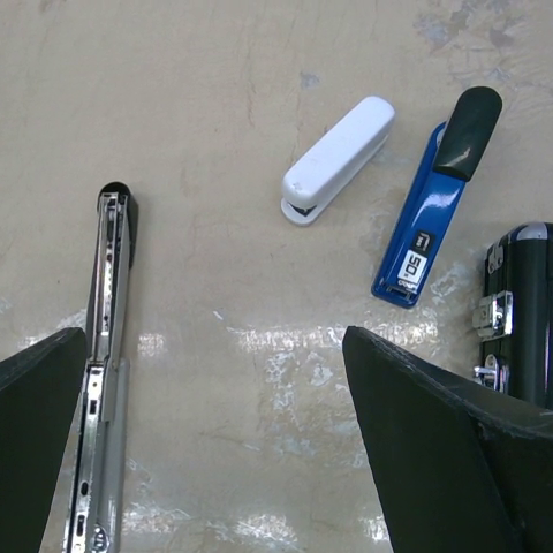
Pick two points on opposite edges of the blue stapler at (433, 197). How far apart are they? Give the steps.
Real size ≈ 15.3 cm
Edge pixels: (387, 301), (483, 86)
Apparent size = sqrt((483 - 387)^2 + (301 - 86)^2) = 235 px
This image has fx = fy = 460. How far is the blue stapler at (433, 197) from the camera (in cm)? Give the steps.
Distance from the camera = focal length * real size / apparent size = 460 * 15.3 / 235 = 29.9 cm
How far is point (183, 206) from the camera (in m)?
0.38
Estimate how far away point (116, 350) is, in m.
0.34
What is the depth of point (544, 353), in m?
0.25
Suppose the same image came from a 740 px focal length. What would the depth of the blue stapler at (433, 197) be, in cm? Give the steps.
Distance from the camera = focal length * real size / apparent size = 740 * 15.3 / 235 = 48.2 cm
